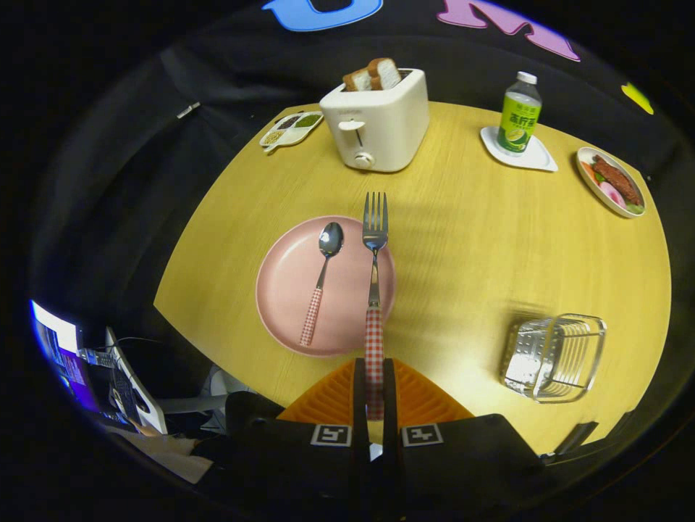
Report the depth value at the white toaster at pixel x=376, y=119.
Estimated at 0.270 m.
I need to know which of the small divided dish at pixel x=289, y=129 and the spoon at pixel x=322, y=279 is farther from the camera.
The more distant is the small divided dish.
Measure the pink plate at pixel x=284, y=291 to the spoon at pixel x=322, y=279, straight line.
I'd say 0.066 m.
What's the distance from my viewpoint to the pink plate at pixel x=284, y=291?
0.350 m, roughly.
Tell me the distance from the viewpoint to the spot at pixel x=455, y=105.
Depth: 0.440 m.
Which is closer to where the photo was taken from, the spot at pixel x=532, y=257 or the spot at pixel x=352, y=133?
It's the spot at pixel x=532, y=257.
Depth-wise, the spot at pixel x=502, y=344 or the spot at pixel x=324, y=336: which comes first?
It's the spot at pixel x=502, y=344.
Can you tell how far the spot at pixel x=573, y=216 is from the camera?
It's 0.248 m away.
